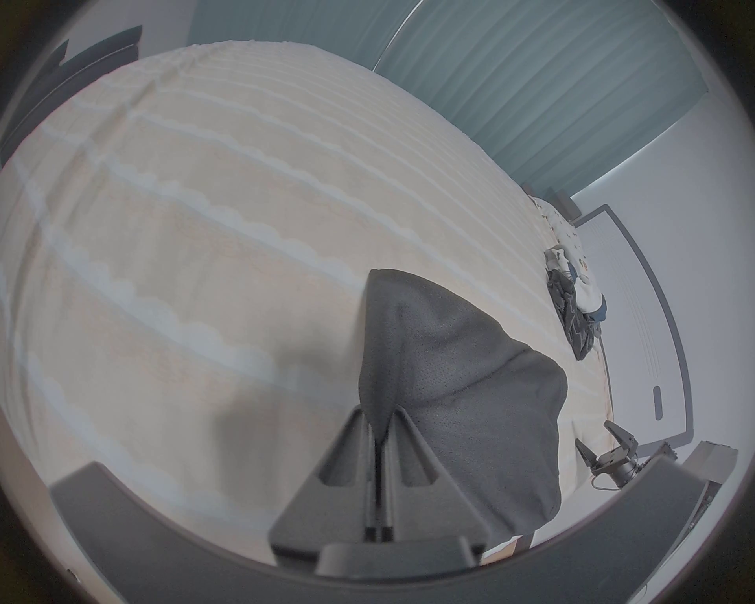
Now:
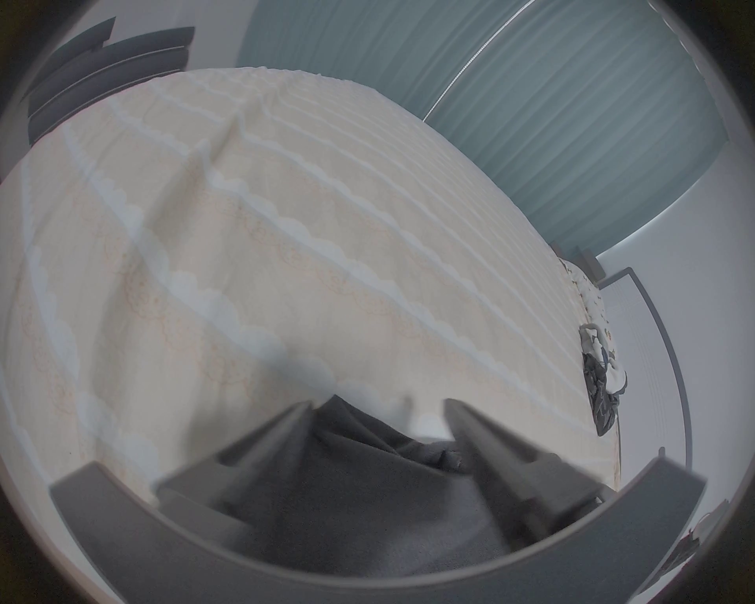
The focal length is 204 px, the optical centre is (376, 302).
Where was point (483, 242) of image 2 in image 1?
[381, 132]
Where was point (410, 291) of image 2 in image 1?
[246, 140]
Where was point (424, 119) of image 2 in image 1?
[373, 69]
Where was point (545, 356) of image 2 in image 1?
[463, 231]
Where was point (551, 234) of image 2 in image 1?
[520, 175]
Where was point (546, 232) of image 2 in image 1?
[515, 172]
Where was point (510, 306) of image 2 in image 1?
[402, 174]
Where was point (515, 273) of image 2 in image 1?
[428, 163]
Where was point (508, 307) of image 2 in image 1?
[397, 173]
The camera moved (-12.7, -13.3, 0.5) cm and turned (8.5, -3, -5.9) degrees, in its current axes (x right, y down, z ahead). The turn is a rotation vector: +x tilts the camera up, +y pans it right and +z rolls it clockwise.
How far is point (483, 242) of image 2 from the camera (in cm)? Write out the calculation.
Same point in image 1: (381, 132)
Lens distortion: too large to triangulate
Depth ≈ 30.8 cm
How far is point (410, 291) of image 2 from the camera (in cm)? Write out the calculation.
Same point in image 1: (246, 140)
Lens distortion: too large to triangulate
Depth ≈ 16.3 cm
